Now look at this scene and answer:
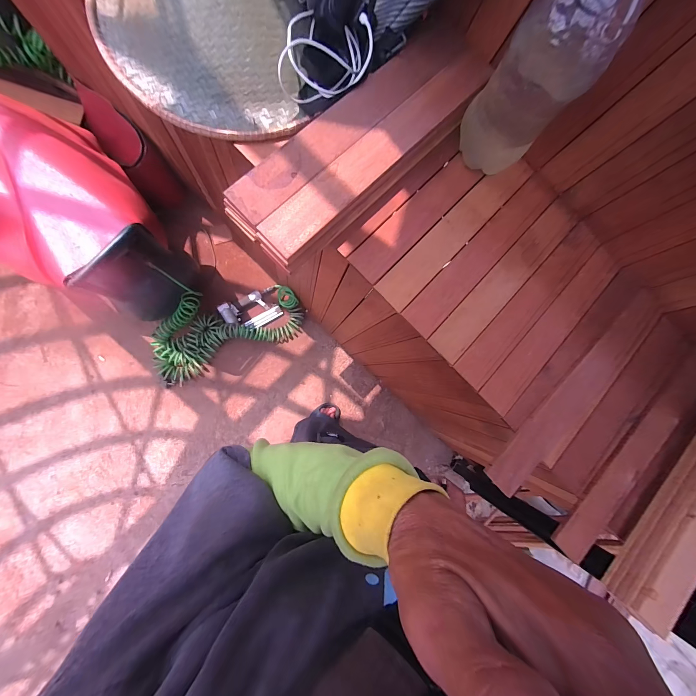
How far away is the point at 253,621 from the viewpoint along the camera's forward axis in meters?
0.153

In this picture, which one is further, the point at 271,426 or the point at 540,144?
the point at 271,426

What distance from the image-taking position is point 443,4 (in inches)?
19.05

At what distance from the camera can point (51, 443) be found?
1.142 m

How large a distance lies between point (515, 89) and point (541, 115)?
0.177 ft

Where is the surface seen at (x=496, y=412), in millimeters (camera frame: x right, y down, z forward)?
(275, 120, 540)

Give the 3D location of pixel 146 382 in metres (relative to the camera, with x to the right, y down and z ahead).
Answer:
(-0.831, 0.142, 1.203)

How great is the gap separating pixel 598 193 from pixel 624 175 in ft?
0.136

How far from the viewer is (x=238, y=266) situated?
51.29 inches

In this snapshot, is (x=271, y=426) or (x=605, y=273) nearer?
(x=605, y=273)

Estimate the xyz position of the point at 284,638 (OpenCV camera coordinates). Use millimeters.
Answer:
(-34, 155, 155)

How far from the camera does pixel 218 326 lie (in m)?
1.211

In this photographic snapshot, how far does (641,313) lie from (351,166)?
634 mm

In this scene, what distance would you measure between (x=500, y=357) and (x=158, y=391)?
1.269m

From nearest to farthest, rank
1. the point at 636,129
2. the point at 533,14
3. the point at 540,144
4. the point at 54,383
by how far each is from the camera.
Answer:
the point at 533,14, the point at 636,129, the point at 540,144, the point at 54,383

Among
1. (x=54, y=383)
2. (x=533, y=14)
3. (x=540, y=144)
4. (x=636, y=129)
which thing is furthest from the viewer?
(x=54, y=383)

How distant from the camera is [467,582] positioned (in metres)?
0.102

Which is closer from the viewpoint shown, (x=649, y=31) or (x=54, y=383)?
(x=649, y=31)

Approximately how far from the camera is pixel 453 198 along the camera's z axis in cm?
55.7

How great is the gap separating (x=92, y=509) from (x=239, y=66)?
5.052 ft

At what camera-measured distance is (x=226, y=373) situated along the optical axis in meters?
1.245

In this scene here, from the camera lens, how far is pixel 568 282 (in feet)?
1.882

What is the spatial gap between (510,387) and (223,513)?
1.666ft
